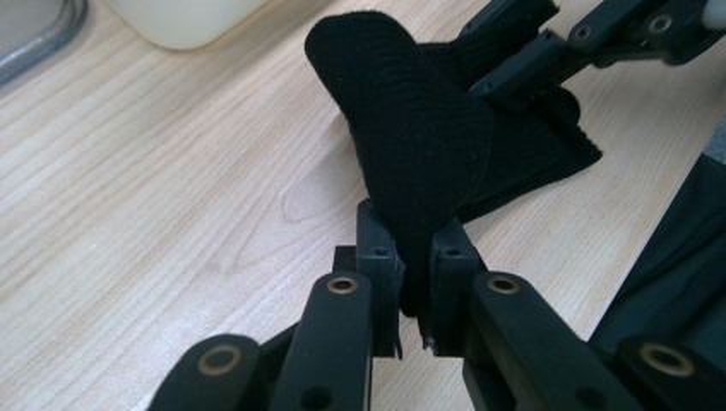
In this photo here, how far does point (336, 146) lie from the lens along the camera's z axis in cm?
17.3

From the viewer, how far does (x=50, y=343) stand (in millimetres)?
139

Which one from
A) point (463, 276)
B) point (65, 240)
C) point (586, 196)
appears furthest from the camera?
point (586, 196)

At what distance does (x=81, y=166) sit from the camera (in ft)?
0.531

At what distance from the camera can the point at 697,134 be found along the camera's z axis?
0.189 meters

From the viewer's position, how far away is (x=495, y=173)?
0.532 feet

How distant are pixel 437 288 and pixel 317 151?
0.109m

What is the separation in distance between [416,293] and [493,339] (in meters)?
0.025

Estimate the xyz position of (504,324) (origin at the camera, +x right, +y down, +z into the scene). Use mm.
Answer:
(23, 19, 61)

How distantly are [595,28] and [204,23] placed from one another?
0.522ft

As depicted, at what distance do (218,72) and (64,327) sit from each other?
127mm

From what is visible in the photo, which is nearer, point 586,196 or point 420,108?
point 420,108

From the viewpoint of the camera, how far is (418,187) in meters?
0.090

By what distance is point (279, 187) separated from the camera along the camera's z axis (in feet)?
0.542

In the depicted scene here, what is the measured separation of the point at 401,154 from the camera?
0.090m

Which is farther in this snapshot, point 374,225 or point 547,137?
point 547,137

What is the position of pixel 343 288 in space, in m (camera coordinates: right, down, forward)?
(-0.004, 0.016, 0.074)
